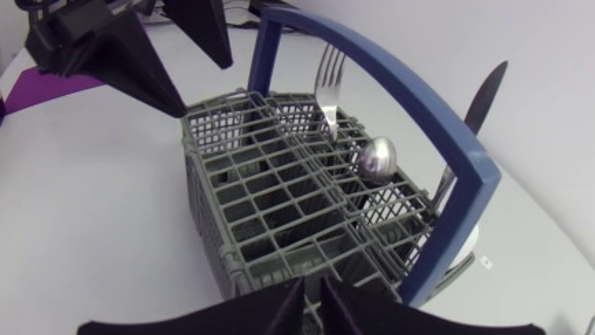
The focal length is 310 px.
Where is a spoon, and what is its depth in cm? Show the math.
Location: (376, 155)
Edges: (362, 176), (393, 145)
Span in pixels = √((393 − 362)² + (176 − 145)²) = 44 px
Physical span ≈ 3.1 cm
Depth = focal length × physical span / span in pixels = 310 × 3.1 / 44 = 21.8 cm
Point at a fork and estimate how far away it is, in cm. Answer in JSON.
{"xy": [329, 67], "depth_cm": 21.7}
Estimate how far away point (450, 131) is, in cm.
10.6
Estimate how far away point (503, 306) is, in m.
0.315
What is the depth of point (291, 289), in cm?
8.5
